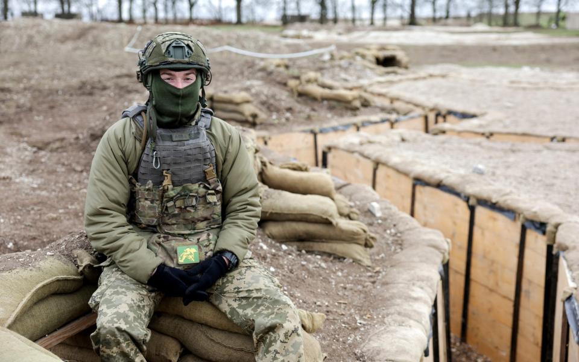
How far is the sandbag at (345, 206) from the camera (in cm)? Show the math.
Opposite edges: (334, 195), (358, 219)
Physical size ≈ 32.5 cm
Size in the image = √((358 − 334)² + (219 − 195)²) = 34 px
Focal length ≈ 540 px
Distance = focal length × physical size / size in the image = 540 × 32.5 / 34 = 516.2 cm
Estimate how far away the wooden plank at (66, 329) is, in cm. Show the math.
Opposite edges: (40, 346), (96, 316)
Physical size ≈ 31.3 cm
Size in the image = √((96 − 40)² + (346 − 316)²) = 64 px
Distance = focal length × physical size / size in the image = 540 × 31.3 / 64 = 264.1 cm
